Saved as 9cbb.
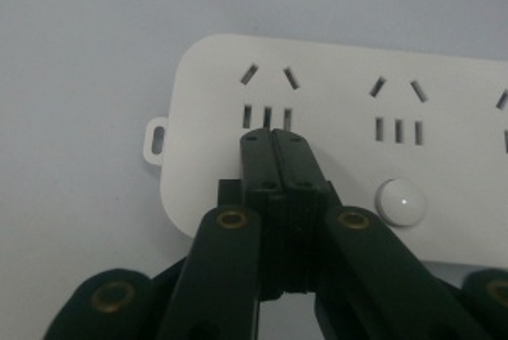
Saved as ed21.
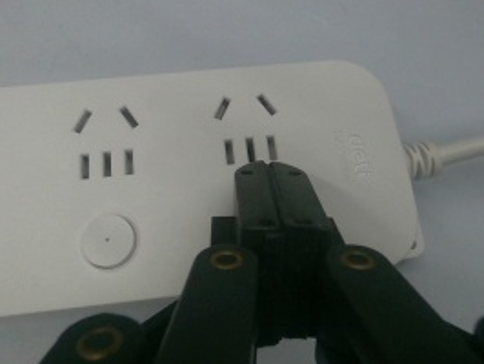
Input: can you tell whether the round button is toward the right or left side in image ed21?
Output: left
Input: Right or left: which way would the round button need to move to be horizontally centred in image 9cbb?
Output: left
